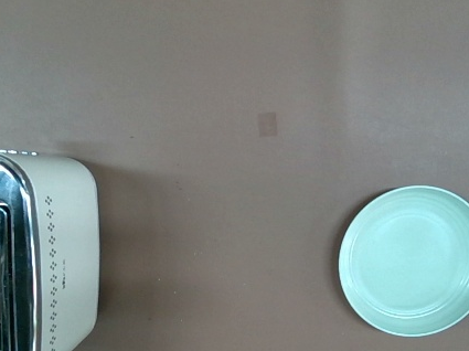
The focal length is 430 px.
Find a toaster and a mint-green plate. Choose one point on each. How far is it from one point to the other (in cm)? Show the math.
Toaster: pixel (19, 212), depth ≈ 38.9 cm
Mint-green plate: pixel (416, 246), depth ≈ 56.3 cm
Offset across the image ≈ 43.4 cm
Depth offset = 56.3 − 38.9 = 17.4 cm
Distance = √(offset across the image² + depth offset²) = √(43.4² + 17.4²) = 46.8 cm
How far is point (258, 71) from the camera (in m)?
0.547
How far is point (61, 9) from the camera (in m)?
0.541
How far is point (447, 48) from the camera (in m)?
0.541
